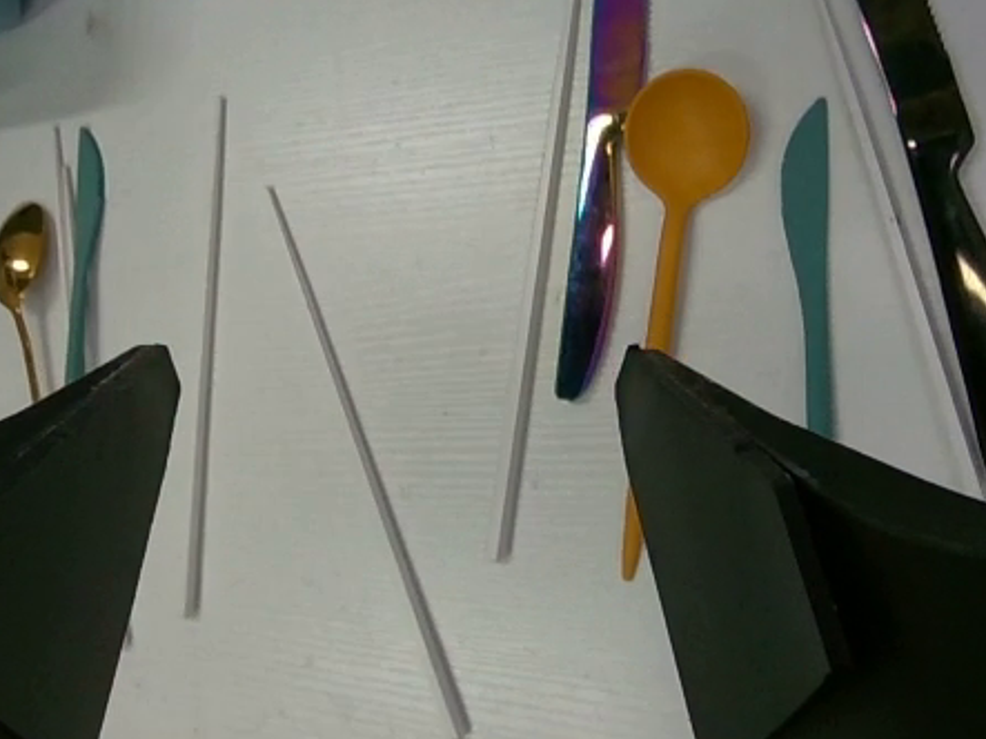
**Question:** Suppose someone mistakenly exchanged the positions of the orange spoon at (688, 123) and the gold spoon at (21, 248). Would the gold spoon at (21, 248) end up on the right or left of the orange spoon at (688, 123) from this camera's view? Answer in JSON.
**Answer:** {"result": "right"}

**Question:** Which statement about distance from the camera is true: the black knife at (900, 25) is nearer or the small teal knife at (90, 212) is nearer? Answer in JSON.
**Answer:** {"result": "the black knife is nearer"}

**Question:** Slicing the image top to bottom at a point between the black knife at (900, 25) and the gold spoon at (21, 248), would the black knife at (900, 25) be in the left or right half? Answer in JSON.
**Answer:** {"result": "right"}

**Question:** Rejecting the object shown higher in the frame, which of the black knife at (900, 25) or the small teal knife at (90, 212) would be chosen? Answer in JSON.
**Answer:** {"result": "the small teal knife"}

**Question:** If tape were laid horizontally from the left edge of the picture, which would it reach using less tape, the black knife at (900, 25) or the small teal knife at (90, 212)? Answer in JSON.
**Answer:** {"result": "the small teal knife"}

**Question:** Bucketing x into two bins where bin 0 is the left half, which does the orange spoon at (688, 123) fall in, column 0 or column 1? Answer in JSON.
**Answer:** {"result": "column 1"}

